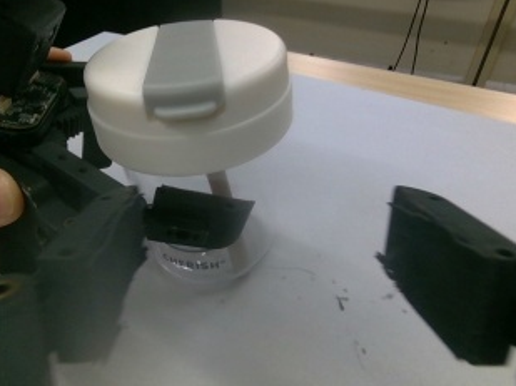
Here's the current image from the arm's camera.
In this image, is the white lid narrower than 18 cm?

Yes.

